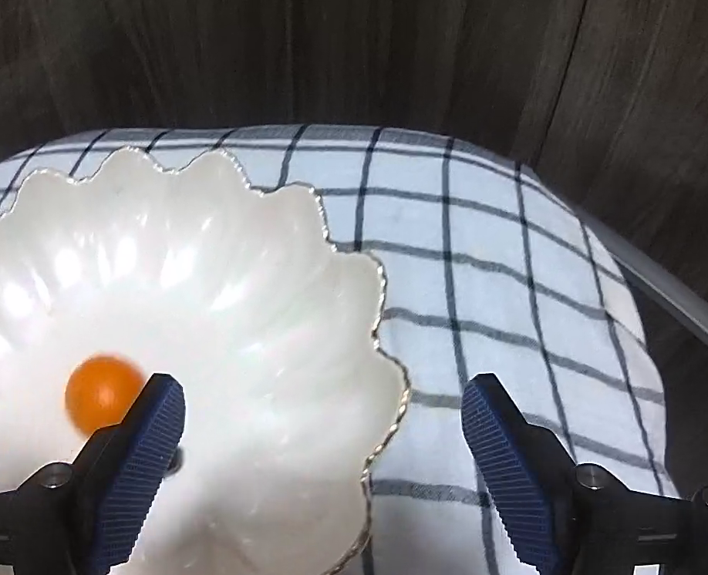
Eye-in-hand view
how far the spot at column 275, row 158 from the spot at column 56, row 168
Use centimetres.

My estimate is 19.9cm.

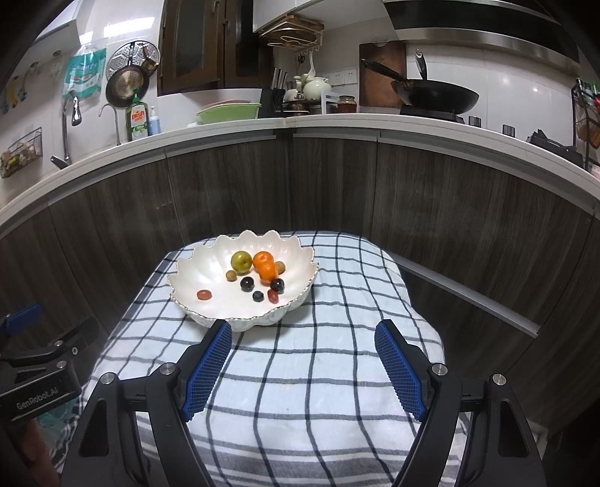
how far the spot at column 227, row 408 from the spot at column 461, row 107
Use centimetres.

My estimate is 91.6cm.

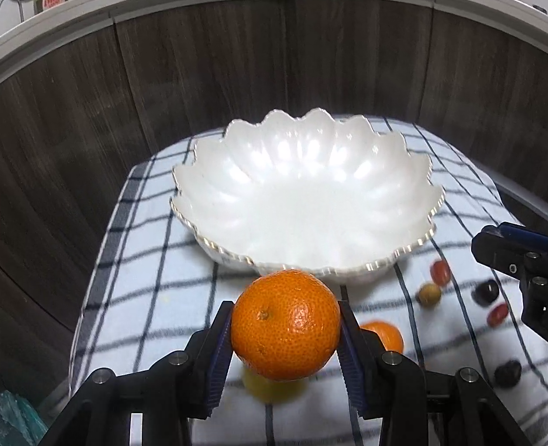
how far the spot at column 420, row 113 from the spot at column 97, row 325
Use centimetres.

My estimate is 68.3cm.

